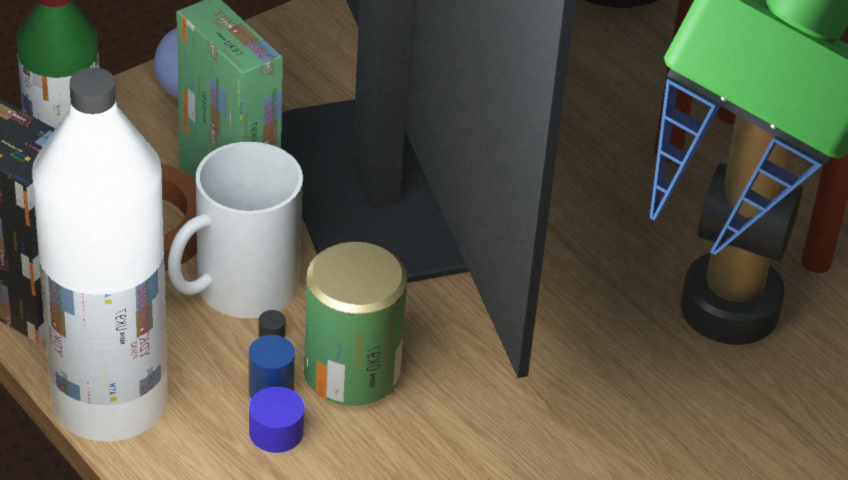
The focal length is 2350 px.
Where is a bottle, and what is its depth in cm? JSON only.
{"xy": [102, 266], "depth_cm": 161.4}
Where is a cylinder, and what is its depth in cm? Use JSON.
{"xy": [270, 364], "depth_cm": 174.6}
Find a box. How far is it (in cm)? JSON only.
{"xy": [224, 83], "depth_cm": 181.1}
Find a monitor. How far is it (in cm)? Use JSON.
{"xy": [464, 140], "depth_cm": 171.9}
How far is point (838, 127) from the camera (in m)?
1.384
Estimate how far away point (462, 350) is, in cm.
182.7
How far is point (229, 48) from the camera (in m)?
1.799
